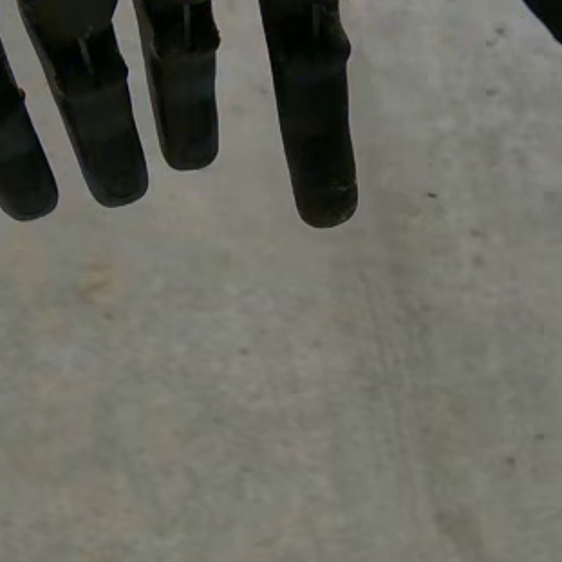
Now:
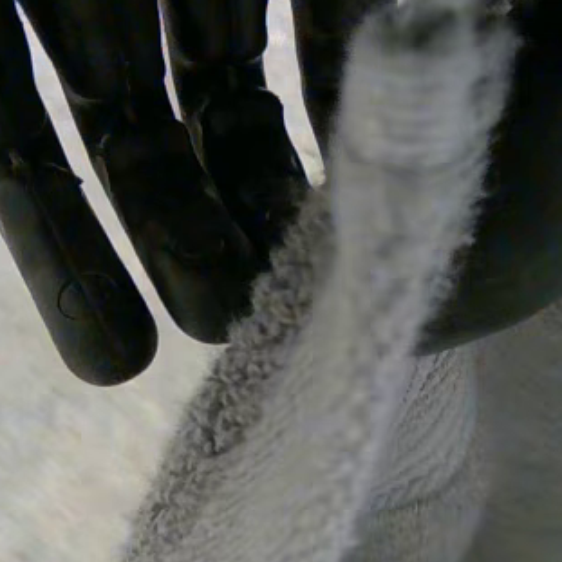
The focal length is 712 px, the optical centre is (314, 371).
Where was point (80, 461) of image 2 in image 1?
[263, 527]
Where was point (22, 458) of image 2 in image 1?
[218, 524]
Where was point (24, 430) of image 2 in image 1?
[219, 502]
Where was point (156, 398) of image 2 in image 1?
[327, 473]
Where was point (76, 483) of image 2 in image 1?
[260, 545]
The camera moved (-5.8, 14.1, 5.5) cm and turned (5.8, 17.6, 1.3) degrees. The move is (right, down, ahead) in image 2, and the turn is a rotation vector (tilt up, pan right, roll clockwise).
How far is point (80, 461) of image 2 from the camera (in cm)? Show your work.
Same point in image 1: (263, 527)
Lens distortion: small
Corrected for the turn = (263, 527) rotated by (-5.8, -17.6, -1.3) degrees = (30, 624)
Parallax in y = 624 − 461 = 163 px
Pixels from centre = 624 − 371 = 253 px
Depth = (focal length × move down − pixels from centre × move ahead) / parallax = (712 × 14.1 − 253 × 5.5) / 163 = (10039.2 − 1391.5) / 163 = 8647.7 / 163 = 53.1 cm
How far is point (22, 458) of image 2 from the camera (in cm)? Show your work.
Same point in image 1: (218, 524)
Lens distortion: small
Corrected for the turn = (218, 524) rotated by (-5.8, -17.6, -1.3) degrees = (-24, 626)
Parallax in y = 626 − 458 = 168 px
Pixels from centre = 626 − 371 = 255 px
Depth = (focal length × move down − pixels from centre × move ahead) / parallax = (712 × 14.1 − 255 × 5.5) / 168 = (10039.2 − 1402.5) / 168 = 8636.7 / 168 = 51.4 cm
